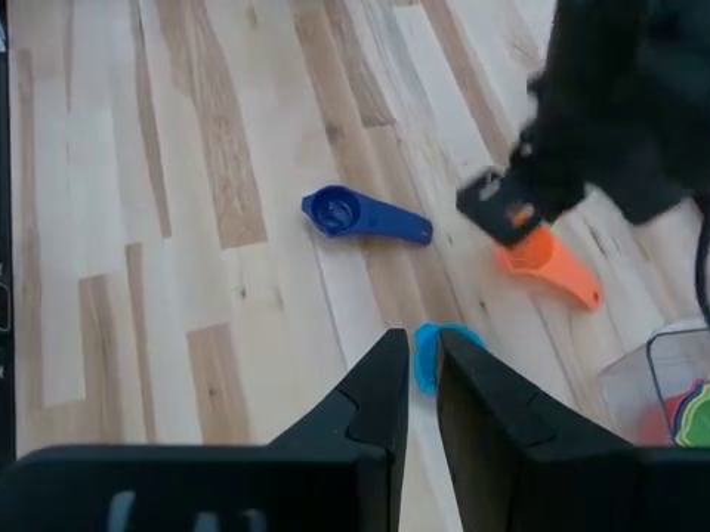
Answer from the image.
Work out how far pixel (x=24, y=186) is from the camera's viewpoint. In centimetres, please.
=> 49.5
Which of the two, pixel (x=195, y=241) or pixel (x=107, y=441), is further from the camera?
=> pixel (x=195, y=241)
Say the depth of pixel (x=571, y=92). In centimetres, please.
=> 27.1
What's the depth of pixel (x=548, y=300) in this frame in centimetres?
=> 48.4
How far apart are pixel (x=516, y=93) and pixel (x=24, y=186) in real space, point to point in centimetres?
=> 56.2
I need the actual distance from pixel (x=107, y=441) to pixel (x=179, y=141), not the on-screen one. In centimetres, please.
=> 30.8
